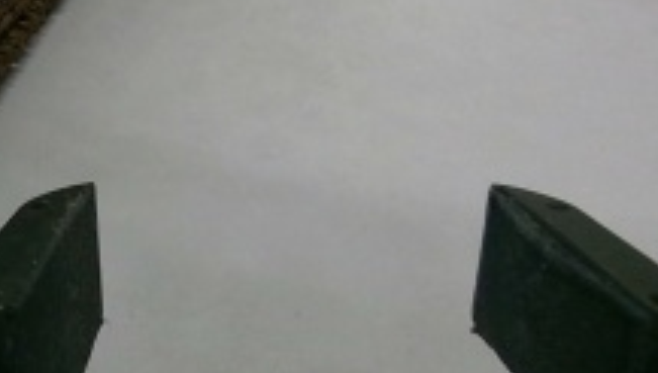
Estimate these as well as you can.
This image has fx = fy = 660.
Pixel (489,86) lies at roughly two hundred seven millimetres from the camera.
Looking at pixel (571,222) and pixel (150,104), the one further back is pixel (150,104).
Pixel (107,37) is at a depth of two hundred two millimetres.
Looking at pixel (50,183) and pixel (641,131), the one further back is pixel (641,131).
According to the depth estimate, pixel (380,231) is one hundred sixty-two millimetres from the camera.
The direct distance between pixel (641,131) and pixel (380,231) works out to eighty-nine millimetres.
